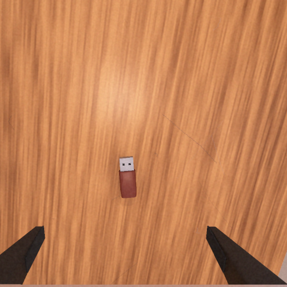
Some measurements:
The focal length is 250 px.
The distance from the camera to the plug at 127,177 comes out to 21.5 cm.
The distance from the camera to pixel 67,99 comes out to 20.1 cm.
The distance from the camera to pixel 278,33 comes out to 20.5 cm.
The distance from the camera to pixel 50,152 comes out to 21.1 cm.
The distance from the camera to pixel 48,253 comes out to 23.6 cm.
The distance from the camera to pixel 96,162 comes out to 21.8 cm.
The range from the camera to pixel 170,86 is 20.7 cm.
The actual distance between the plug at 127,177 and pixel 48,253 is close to 11.2 cm.
